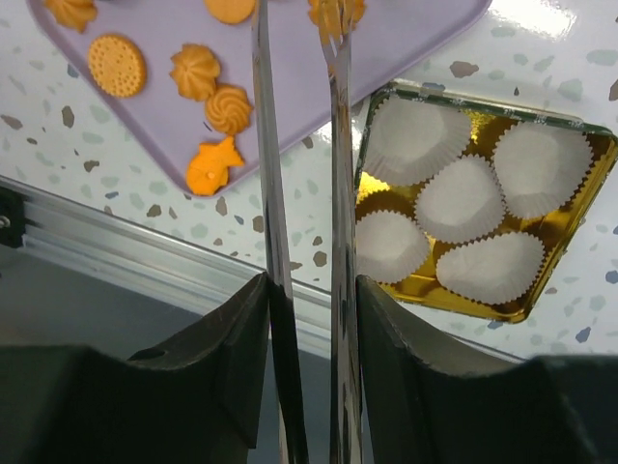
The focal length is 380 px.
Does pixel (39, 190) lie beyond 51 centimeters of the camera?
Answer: Nope.
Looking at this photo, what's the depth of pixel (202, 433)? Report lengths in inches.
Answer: 2.5 inches.
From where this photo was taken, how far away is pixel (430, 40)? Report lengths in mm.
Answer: 277 millimeters.
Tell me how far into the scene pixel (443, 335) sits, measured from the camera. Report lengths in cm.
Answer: 8.8 centimeters.
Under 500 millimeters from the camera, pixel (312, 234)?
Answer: Yep.
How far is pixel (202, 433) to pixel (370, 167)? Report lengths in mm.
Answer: 275 millimeters.
